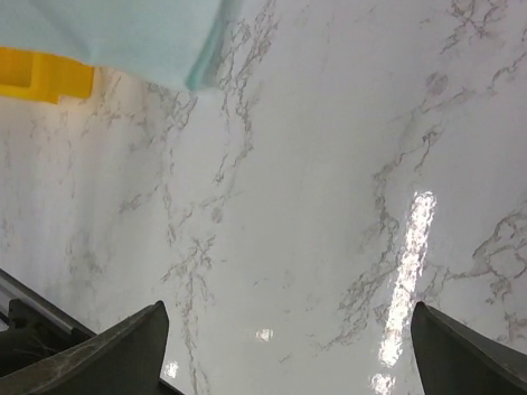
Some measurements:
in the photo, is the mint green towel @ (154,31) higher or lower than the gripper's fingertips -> Higher
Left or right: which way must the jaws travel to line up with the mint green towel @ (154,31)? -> Left
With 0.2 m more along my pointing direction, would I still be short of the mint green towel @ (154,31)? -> Yes
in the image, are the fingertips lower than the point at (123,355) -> No
